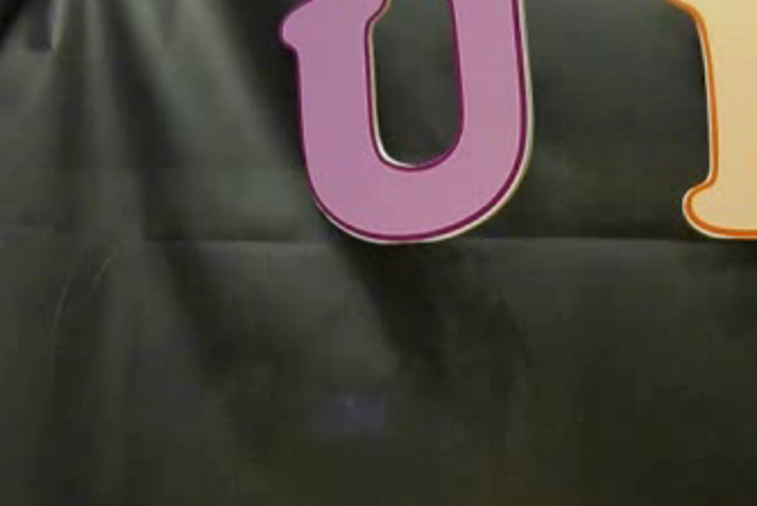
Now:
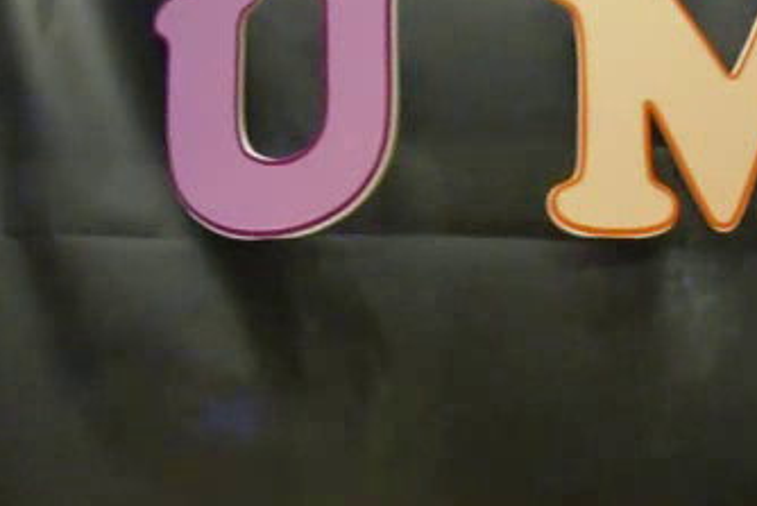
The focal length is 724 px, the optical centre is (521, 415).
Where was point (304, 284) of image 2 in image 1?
[445, 287]
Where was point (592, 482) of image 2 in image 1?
[730, 480]
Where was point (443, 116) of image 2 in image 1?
[575, 121]
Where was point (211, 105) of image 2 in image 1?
[346, 113]
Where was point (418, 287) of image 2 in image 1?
[559, 288]
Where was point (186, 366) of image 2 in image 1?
[331, 367]
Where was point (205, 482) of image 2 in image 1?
[348, 479]
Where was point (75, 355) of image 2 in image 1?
[219, 356]
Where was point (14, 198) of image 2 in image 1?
[151, 206]
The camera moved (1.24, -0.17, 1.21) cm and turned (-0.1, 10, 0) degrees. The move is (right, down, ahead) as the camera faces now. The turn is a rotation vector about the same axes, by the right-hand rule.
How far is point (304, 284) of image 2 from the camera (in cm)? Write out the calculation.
Same point in image 1: (445, 287)
Lens distortion: too large to triangulate
Depth by eye ~ 57.7 cm
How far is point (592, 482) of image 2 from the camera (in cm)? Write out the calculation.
Same point in image 1: (730, 480)
Lens distortion: too large to triangulate
Depth by eye ~ 62.3 cm
